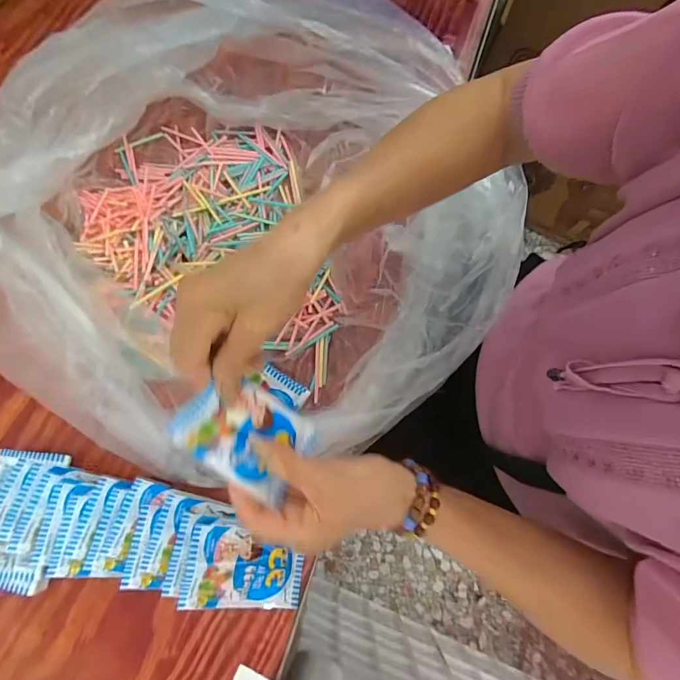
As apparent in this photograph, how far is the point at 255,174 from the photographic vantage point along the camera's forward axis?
0.449 metres

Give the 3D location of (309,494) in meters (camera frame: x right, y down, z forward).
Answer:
(-0.023, 0.108, 0.278)

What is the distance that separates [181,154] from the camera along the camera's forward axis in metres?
0.460

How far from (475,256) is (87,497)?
439mm

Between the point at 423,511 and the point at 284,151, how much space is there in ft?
1.365

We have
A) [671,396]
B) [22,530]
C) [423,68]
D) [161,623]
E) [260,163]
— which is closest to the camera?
[671,396]

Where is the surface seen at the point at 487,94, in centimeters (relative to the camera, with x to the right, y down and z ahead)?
(11.2, -18.9, 29.9)

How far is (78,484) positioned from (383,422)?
27.6cm

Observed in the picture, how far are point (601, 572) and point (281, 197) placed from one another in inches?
17.82

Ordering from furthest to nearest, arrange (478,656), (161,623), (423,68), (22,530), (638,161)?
(478,656), (423,68), (161,623), (22,530), (638,161)

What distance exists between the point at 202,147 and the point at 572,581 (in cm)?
54.4

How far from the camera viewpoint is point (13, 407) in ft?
1.285

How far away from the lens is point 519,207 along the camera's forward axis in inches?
15.85

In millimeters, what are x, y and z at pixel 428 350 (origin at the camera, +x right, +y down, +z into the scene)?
(82, 9, 374)

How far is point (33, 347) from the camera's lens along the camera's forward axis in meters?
0.330

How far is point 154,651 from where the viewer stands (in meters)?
0.344

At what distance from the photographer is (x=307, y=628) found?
67.9 centimetres

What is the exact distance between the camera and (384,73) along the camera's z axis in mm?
412

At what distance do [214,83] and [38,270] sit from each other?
0.283m

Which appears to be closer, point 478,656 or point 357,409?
point 357,409

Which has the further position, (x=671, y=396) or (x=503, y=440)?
(x=503, y=440)

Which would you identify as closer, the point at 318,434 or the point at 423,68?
the point at 318,434

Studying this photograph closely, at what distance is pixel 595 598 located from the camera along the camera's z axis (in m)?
0.289
